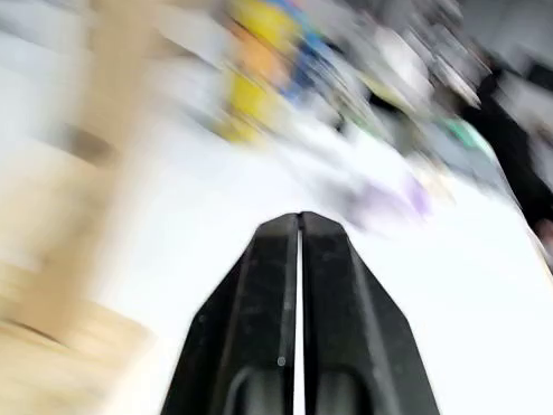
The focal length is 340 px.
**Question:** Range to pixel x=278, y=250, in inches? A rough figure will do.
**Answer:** 3 in.

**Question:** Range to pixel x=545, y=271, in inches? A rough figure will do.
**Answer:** 25 in.

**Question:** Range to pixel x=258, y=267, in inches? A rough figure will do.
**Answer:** 3 in.

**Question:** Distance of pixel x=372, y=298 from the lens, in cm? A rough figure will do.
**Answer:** 6 cm.

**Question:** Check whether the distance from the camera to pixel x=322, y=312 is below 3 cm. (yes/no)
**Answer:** No.

